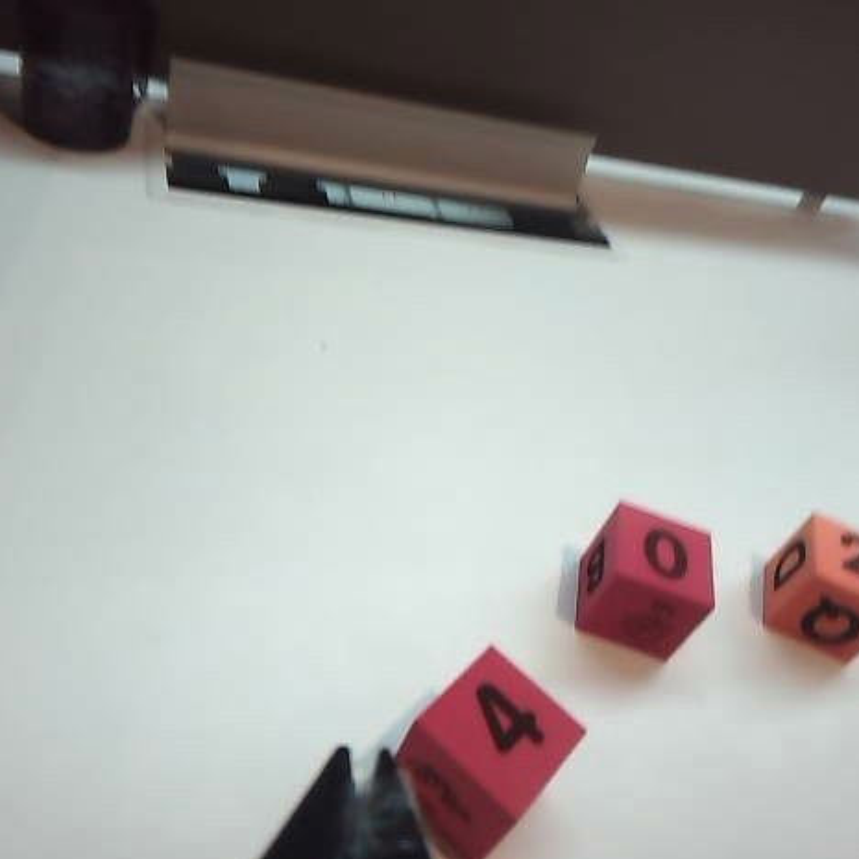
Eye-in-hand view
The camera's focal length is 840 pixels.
### Determine the left-right offset of the red block near <483, 752> from the fingertips. Tell me briefly.
Roughly 2.3 cm to the right for the red block near <483, 752>.

### how far left-right is the orange block near <835, 580> relative to the hand
Tell me briefly.
Should be 21.0 cm to the right.

### Along the direction of approach, how far does the red block near <483, 752> lie ahead of the tips? Tell me briefly.
15.2 cm more.

### Advance the TCP 10 cm along its approach direction: would it remain short of the orange block near <835, 580>?
Yep.

